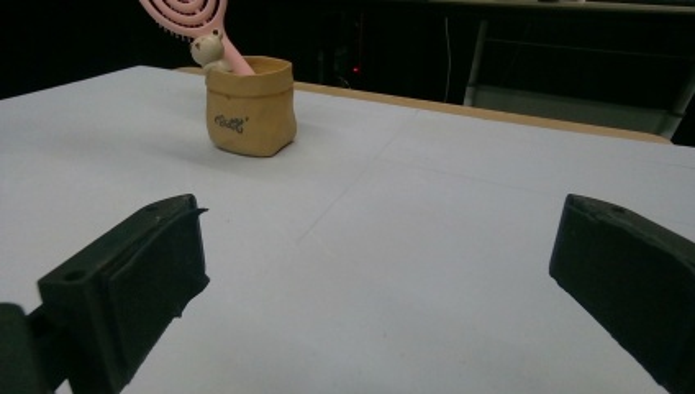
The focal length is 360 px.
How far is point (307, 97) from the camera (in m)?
0.487
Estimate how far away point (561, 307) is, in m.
0.187
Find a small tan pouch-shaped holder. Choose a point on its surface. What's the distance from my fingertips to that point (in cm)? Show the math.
Where the fingertips would meet: pixel (375, 217), depth ≈ 11.2 cm
Small tan pouch-shaped holder: pixel (251, 122), depth ≈ 31.2 cm
Ahead = object depth - fingertip depth = 31.2 - 11.2 = 20.0 cm
Right of the fingertips ≈ -9.2 cm
Down from the fingertips ≈ -7.2 cm
Distance = sqrt(ahead^2 + right^2 + down^2) = sqrt(20.0^2 + (-9.2)^2 + (-7.2)^2) = 23.2 cm
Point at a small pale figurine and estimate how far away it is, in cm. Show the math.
Position in the image: (205, 45)
Opposite edges: (192, 57), (224, 50)
Size in pixels = sqrt((224 - 192)^2 + (57 - 50)^2) = 33 px
True size ≈ 2.7 cm
Depth = focal length * true size / size in pixels = 360 * 2.7 / 33 = 29.5 cm
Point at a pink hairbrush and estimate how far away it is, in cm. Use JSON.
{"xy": [192, 18], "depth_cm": 29.6}
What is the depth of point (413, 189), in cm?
28.5
